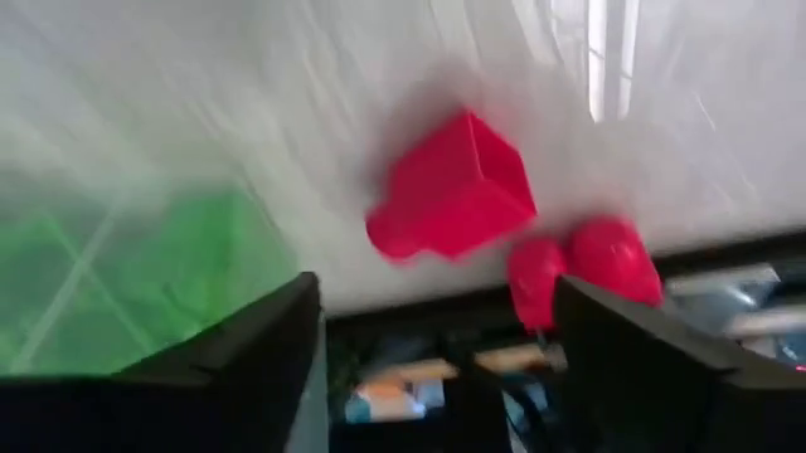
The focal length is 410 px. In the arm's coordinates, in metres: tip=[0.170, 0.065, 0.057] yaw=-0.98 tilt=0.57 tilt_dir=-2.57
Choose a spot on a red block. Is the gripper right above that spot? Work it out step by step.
Red block: pixel (460, 201)
Where the gripper would land: (435, 181)
Error right in the picture ≈ 0.007 m
Error up in the picture ≈ 0.000 m
Picture right, in the arm's axes = (cos(yaw), sin(yaw)) = (cos(-0.98), sin(-0.98)) = (0.557, -0.830)
Picture up, in the arm's axes = (-sin(yaw), cos(yaw)) = (0.830, 0.557)
Move = error right × picture right + error up × picture up = 0.007 × (0.557, -0.830) + 0.000 × (0.830, 0.557) = (0.004, -0.006) m
New position = tip + move = (0.170, 0.065) + (0.004, -0.006) = (0.174, 0.059) m
Distance to move = √(0.004² + (-0.006)²) = 0.007 m
Lined up (within 0.02 m)? 0.007 < 0.02, so yes
